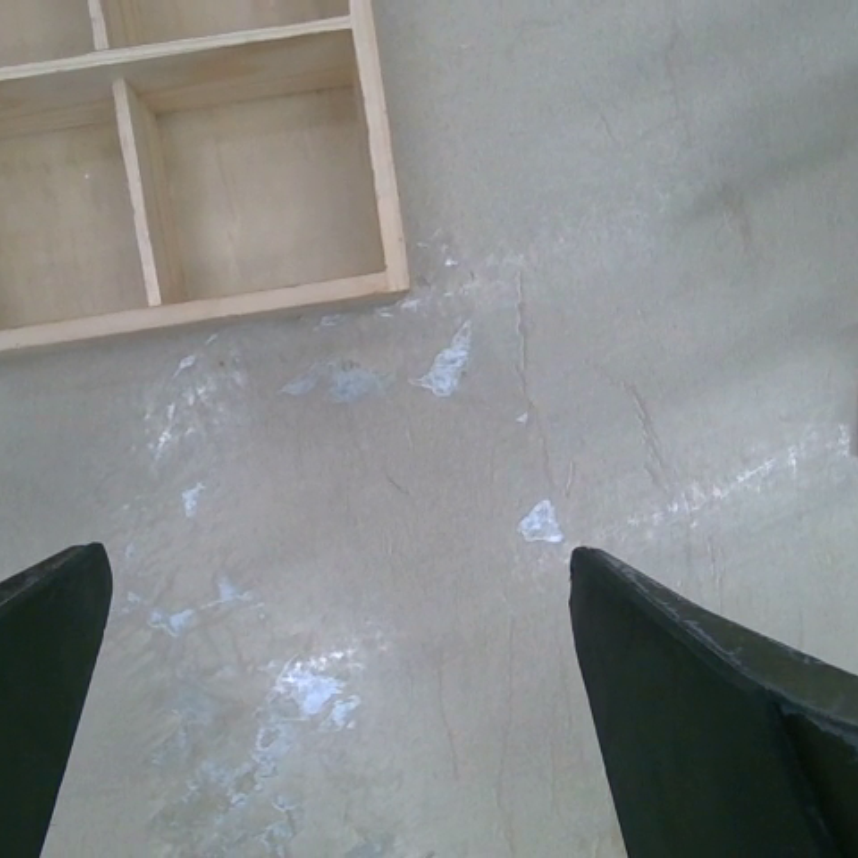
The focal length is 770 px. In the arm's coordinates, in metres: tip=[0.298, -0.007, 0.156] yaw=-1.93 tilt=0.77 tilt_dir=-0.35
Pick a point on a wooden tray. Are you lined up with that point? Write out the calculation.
Wooden tray: at (34, 183)
Going straight down, the gripper lands at: (353, 468)
Error right in the picture ≈ -0.116 m
Error up in the picture ≈ 0.104 m
Picture right, in the arm's axes = (cos(yaw), sin(yaw)) = (cos(-1.93), sin(-1.93)) = (-0.352, -0.936)
Picture up, in the arm's axes = (-sin(yaw), cos(yaw)) = (0.936, -0.352)
Move = error right × picture right + error up × picture up = -0.116 × (-0.352, -0.936) + 0.104 × (0.936, -0.352) = (0.138, 0.072) m
Target = tip + move = (0.298, -0.007) + (0.138, 0.072) = (0.436, 0.065) m
Distance to move = √(0.138² + 0.072²) = 0.156 m
Lined up (within 0.02 m)? 0.156 ≥ 0.02, so no
